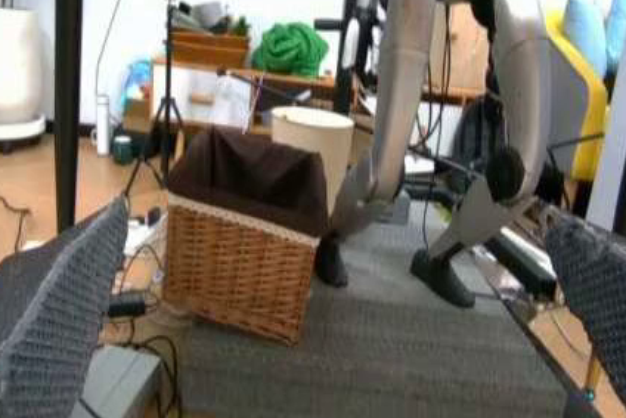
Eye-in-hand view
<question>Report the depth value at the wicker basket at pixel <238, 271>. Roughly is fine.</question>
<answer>96 cm.</answer>
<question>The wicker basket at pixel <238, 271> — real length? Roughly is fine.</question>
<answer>29 cm.</answer>
